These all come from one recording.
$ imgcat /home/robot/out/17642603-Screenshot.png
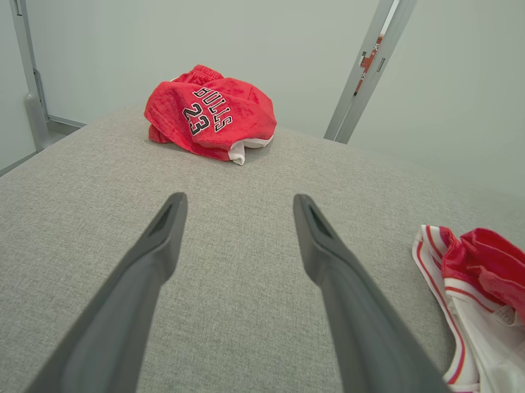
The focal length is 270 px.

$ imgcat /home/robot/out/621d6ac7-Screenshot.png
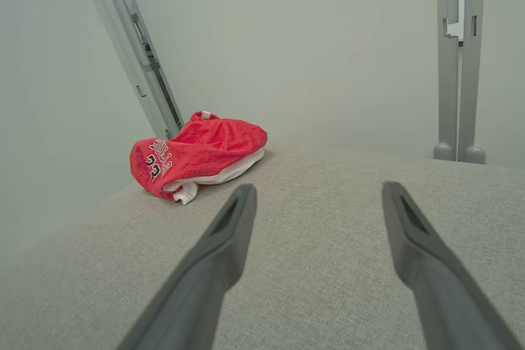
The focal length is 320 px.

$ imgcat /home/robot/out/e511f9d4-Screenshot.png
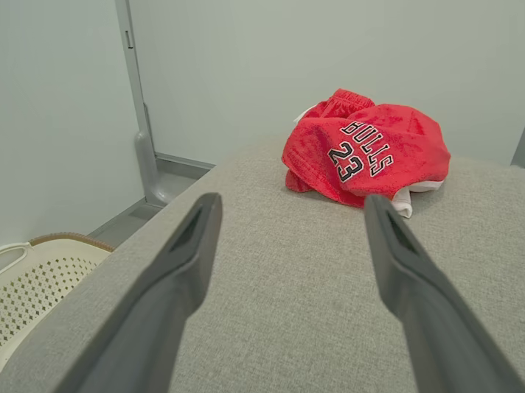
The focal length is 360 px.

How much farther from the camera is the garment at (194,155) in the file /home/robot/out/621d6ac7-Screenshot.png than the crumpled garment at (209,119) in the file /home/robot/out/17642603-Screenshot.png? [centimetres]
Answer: 9.2
